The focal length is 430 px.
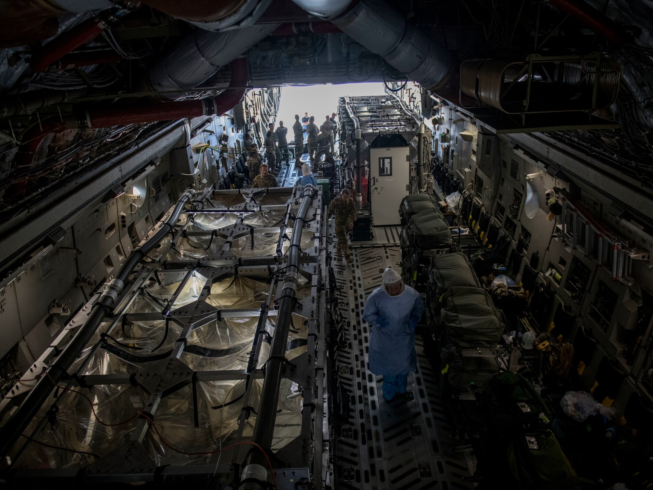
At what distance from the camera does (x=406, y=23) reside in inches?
163

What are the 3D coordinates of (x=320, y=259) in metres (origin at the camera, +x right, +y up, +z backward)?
(-0.06, -0.18, -5.28)

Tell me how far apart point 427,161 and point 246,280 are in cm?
581

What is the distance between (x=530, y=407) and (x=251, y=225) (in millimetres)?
4112

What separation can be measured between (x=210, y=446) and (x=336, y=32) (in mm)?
4397

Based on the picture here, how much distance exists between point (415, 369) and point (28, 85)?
4.58m

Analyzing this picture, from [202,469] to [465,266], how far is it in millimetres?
3767

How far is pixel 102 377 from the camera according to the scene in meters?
3.38

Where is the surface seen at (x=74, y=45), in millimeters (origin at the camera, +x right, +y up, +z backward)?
(-1699, 1350, -2948)

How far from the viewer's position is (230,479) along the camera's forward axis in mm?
2578

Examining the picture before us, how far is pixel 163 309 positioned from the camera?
4172 mm

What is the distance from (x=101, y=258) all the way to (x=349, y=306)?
3.69 m

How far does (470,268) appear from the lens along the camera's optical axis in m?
5.24

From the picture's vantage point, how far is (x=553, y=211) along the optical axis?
5.66 metres

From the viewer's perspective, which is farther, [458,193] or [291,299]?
[458,193]

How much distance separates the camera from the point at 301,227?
536cm

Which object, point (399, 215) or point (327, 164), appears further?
point (327, 164)

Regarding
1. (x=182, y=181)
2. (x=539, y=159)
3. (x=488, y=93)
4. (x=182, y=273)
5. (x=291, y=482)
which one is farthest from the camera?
(x=182, y=181)

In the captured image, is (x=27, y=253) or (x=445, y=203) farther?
(x=445, y=203)

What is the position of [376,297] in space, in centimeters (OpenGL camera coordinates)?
(54, -57, -463)

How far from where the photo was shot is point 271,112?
65.1ft

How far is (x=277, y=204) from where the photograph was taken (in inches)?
266

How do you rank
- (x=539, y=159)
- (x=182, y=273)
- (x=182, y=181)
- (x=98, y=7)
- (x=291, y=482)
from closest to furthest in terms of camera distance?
(x=98, y=7)
(x=291, y=482)
(x=182, y=273)
(x=539, y=159)
(x=182, y=181)
